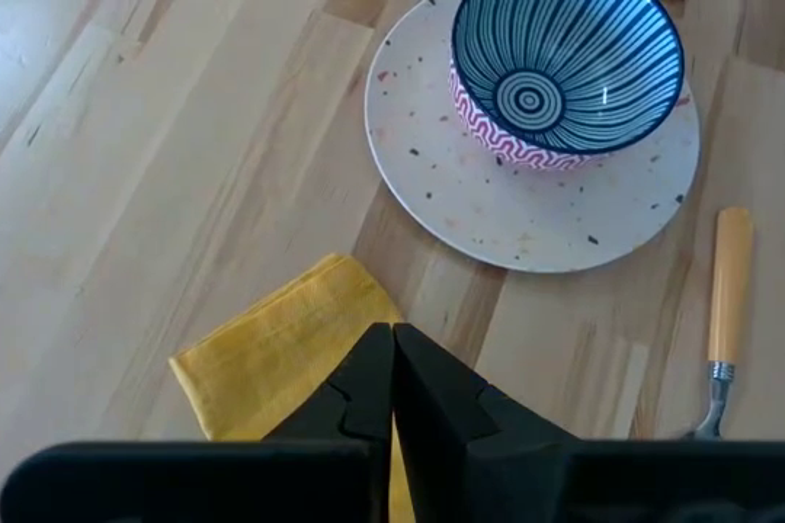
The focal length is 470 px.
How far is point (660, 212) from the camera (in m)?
0.27
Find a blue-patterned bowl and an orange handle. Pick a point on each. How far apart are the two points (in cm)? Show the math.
Blue-patterned bowl: at (567, 71), depth ≈ 28.8 cm
Orange handle: at (736, 225), depth ≈ 27.8 cm
Offset in the image plane ≈ 13.6 cm
Depth offset = 28.8 - 27.8 = 1.0 cm
Distance = sqrt(offset in the image plane^2 + depth offset^2) = sqrt(13.6^2 + 1.0^2) = 13.6 cm
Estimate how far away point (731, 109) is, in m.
0.30
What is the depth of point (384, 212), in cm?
28.1
